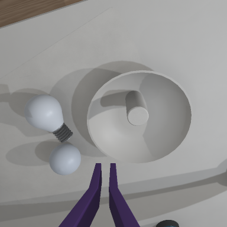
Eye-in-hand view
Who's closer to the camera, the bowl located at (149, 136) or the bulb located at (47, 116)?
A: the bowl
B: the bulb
B: the bulb
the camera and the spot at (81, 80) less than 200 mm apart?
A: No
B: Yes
A: No
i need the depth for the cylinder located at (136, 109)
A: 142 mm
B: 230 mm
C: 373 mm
B: 230 mm
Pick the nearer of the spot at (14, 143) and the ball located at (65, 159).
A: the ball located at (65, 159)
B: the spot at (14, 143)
A: the ball located at (65, 159)
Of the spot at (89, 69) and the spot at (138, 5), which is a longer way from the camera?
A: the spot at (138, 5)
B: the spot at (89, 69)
B: the spot at (89, 69)
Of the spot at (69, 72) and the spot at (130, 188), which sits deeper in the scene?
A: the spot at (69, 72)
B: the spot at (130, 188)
B: the spot at (130, 188)
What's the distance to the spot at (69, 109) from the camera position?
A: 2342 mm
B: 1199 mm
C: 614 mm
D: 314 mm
D: 314 mm
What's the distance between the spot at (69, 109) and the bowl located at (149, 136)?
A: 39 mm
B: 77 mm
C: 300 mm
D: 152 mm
D: 152 mm
